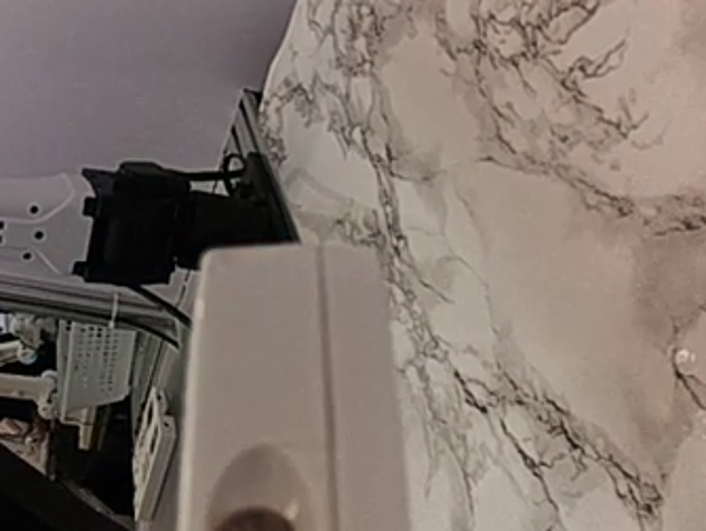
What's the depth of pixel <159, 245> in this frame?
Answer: Maybe 50.9 centimeters.
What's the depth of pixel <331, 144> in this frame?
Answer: Maybe 48.5 centimeters.
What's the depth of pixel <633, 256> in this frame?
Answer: Maybe 22.6 centimeters.
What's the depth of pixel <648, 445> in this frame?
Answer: Maybe 20.6 centimeters.
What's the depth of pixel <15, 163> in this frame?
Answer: Maybe 69.4 centimeters.
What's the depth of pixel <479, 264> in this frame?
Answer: Maybe 30.7 centimeters.
